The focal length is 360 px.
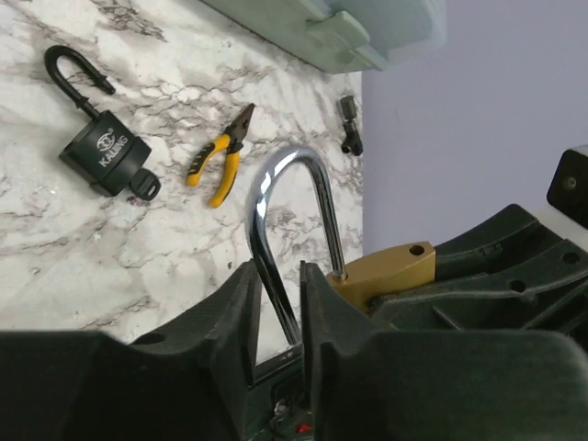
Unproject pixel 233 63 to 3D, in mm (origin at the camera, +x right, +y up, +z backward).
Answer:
(-81, 205, -456)

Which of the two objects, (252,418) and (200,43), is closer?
(200,43)

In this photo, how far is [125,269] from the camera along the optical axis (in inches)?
12.83

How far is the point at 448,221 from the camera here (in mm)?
761

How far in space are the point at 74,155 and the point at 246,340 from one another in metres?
0.232

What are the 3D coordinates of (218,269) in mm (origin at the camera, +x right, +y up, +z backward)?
(-94, -53, -428)

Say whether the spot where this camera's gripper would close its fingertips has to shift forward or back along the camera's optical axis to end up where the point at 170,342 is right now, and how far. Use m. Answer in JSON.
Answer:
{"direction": "back", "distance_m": 0.081}

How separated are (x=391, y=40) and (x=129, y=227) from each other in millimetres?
463

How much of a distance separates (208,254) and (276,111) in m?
0.247

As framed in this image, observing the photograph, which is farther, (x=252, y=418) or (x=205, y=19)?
(x=252, y=418)

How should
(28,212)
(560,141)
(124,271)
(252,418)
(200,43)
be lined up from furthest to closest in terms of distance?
(560,141), (252,418), (200,43), (124,271), (28,212)

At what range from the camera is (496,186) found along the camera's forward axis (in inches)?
28.15

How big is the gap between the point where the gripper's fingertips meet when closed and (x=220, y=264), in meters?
0.297

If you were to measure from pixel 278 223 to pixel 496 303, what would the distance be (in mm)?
375

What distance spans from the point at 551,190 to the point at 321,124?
18.78 inches

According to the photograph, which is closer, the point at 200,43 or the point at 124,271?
the point at 124,271

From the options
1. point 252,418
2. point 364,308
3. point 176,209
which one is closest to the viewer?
point 364,308

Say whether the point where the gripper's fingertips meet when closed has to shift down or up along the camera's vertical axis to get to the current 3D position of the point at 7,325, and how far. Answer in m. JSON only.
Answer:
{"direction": "down", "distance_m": 0.052}

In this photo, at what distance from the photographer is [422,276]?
0.182 metres

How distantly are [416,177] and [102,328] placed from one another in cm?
68.3

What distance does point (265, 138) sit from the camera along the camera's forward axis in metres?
0.513

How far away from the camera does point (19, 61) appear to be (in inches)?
10.10

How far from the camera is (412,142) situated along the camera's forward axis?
2.635ft

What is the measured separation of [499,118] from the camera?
71.5 centimetres

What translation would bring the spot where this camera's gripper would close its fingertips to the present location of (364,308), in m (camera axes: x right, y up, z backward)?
(0.041, -0.023, -0.032)

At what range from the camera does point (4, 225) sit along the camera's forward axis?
247 millimetres

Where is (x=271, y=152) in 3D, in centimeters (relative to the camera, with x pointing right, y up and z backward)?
(-3.7, 10.7, -52.7)
